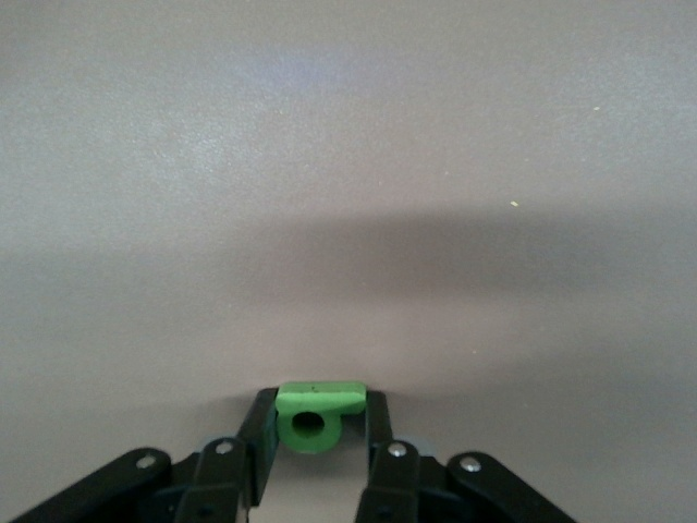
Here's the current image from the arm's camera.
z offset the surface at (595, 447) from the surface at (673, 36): 24 mm.
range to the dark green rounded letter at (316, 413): 148 mm.
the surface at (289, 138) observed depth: 142 mm.
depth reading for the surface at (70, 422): 160 mm.
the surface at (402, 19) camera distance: 135 mm.
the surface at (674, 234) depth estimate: 145 mm.
